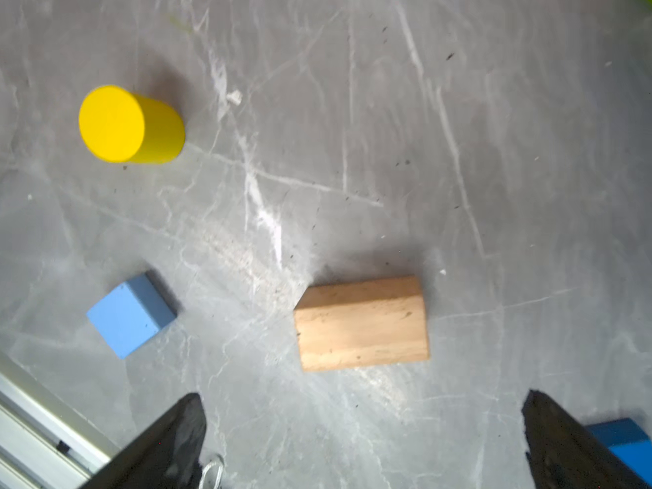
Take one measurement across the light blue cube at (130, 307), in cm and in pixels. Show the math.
Actual size ≈ 3.0 cm
Opposite edges: (115, 287), (152, 336)
Size in pixels = √((152 - 115)² + (336 - 287)²) = 61 px
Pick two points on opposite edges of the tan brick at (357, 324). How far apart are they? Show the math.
Actual size ≈ 5.9 cm
Opposite edges: (296, 331), (426, 317)
Size in pixels = √((426 - 296)² + (331 - 317)²) = 131 px
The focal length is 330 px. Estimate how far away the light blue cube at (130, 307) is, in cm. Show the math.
Depth = focal length · actual size / size in pixels = 330 · 3.0 / 61 = 16.2 cm
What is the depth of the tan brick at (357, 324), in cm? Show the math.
Depth = focal length · actual size / size in pixels = 330 · 5.9 / 131 = 14.9 cm
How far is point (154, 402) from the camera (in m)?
0.194
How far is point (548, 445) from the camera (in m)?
0.082
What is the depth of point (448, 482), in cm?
19.0
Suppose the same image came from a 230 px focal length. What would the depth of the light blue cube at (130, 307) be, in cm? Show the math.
Depth = focal length · actual size / size in pixels = 230 · 3.0 / 61 = 11.3 cm
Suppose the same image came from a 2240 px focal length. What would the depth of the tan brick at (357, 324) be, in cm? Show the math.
Depth = focal length · actual size / size in pixels = 2240 · 5.9 / 131 = 100.9 cm
